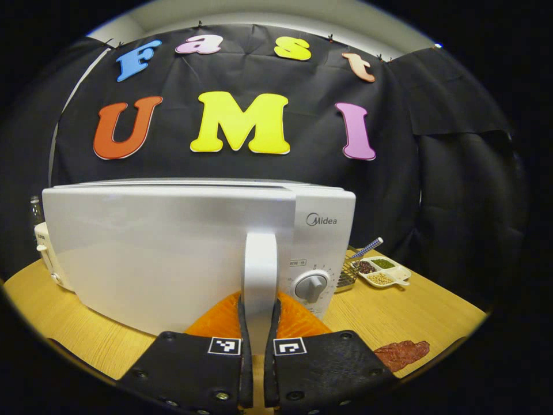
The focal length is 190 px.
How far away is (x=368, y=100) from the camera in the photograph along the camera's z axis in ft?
2.229

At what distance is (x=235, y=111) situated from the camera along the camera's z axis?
0.582 meters

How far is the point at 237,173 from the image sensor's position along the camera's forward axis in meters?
0.612

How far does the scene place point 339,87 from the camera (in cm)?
65.5

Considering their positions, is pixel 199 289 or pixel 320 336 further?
pixel 199 289

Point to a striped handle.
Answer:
[375, 244]

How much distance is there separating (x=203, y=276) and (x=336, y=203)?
14.6cm

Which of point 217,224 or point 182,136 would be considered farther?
point 182,136

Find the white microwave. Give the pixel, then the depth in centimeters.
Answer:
(182, 242), 13.3 centimeters

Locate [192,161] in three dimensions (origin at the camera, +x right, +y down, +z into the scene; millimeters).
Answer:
(-289, -182, 571)

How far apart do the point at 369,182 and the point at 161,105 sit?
3.044 feet

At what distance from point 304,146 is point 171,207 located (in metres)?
0.611

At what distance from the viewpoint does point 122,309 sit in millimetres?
136

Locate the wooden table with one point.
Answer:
[413, 311]

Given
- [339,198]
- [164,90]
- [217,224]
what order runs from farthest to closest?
[164,90]
[339,198]
[217,224]

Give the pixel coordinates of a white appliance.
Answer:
[45,253]

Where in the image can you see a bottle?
[36, 210]

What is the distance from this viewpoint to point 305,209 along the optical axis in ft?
0.545

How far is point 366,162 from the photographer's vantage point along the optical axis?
702 mm

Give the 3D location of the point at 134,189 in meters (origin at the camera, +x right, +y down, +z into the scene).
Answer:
(-0.120, -0.018, 0.122)

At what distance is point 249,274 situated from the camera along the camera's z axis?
0.114 meters

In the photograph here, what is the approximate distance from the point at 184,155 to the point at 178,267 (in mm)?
553
